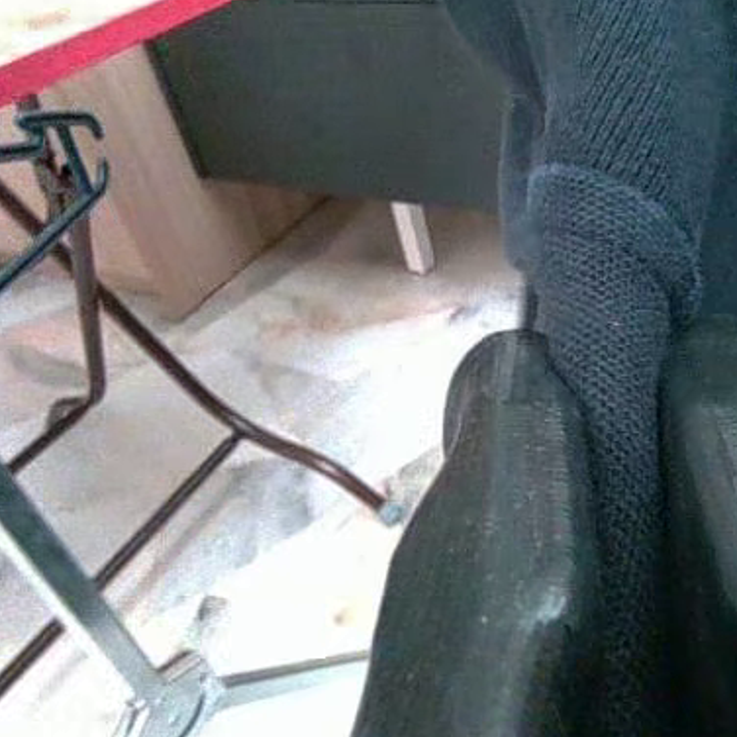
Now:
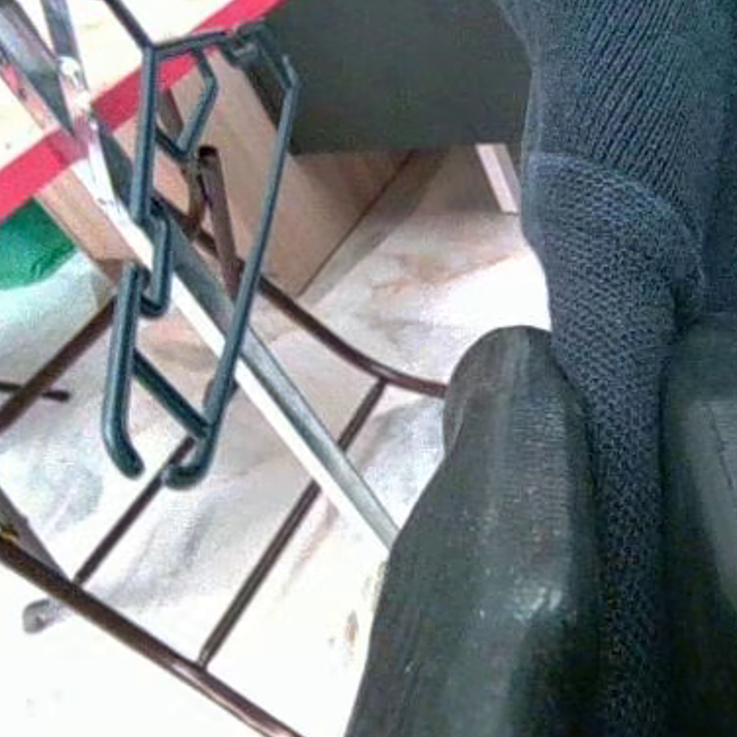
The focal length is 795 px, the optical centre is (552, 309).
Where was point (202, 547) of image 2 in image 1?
[3, 588]
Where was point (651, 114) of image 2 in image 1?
moved
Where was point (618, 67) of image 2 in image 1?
moved
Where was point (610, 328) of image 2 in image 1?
moved
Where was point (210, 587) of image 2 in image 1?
out of view
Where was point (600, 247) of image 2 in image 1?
moved
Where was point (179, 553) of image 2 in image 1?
out of view
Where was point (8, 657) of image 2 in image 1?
out of view
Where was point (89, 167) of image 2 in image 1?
out of view
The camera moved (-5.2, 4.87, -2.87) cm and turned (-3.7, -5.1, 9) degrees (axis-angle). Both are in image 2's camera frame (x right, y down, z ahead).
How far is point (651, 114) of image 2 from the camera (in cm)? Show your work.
In image 1: it moved, so can't triangulate
Depth ~ 8.4 cm
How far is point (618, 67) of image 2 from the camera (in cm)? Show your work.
In image 1: it moved, so can't triangulate
Depth ~ 8.5 cm
